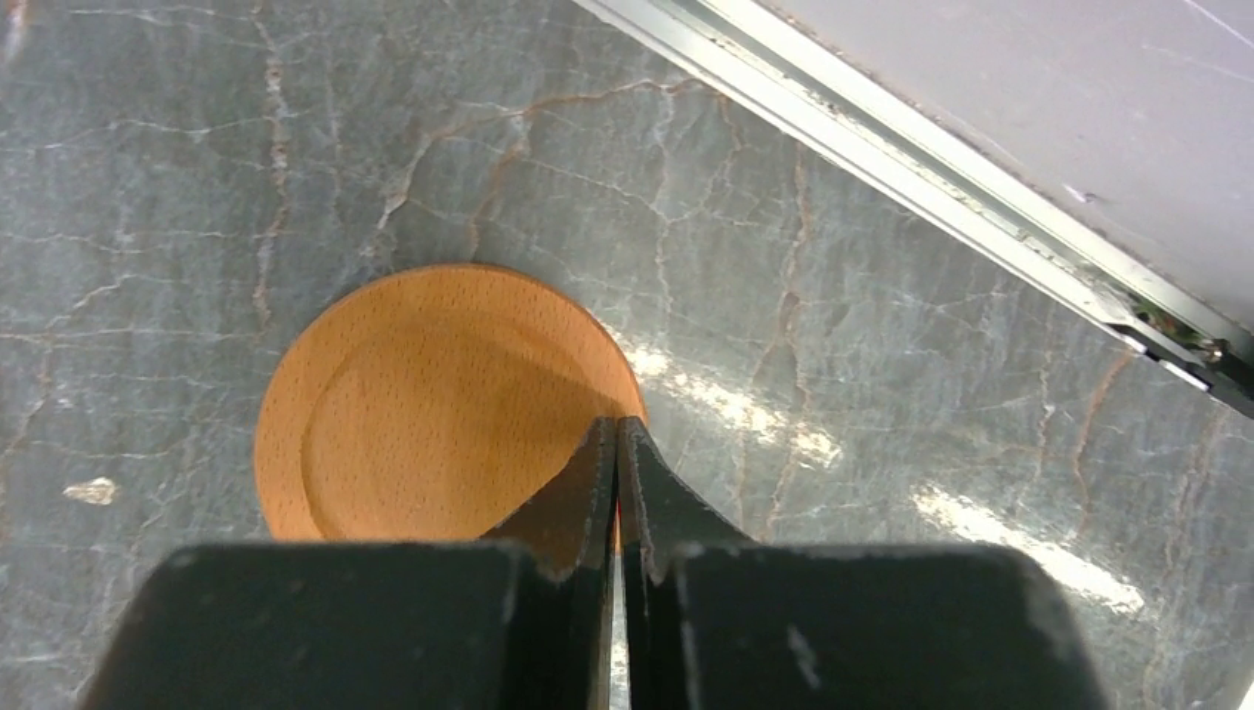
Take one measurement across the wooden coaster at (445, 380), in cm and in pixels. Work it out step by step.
True size ≈ 8.6 cm
Opposite edges: (267, 522), (571, 301)
Size in the image = √((571 - 267)² + (522 - 301)²) = 376 px
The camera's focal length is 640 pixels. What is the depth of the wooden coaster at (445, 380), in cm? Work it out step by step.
Depth = focal length × true size / size in the image = 640 × 8.6 / 376 = 14.6 cm
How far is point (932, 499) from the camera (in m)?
0.181
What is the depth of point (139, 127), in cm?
13.5
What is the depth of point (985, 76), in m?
0.182
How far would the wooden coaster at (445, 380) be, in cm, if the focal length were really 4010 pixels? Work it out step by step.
Depth = focal length × true size / size in the image = 4010 × 8.6 / 376 = 91.7 cm
